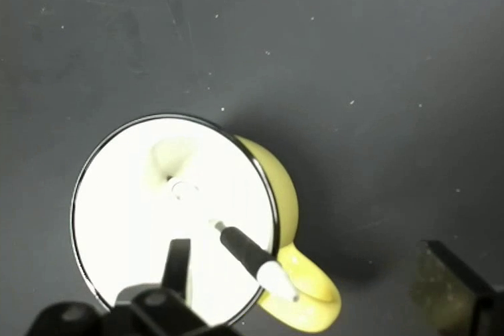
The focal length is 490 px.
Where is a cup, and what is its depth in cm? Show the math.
Position in the image: (121, 206)
Opposite edges: (72, 200), (295, 235)
Size in the image = sqrt((295 - 72)**2 + (235 - 200)**2) = 226 px
Physical size ~ 11.4 cm
Distance from the camera = focal length * physical size / size in the image = 490 * 11.4 / 226 = 24.7 cm
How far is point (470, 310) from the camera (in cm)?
12.8
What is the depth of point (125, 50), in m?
0.299
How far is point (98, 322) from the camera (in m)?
0.113
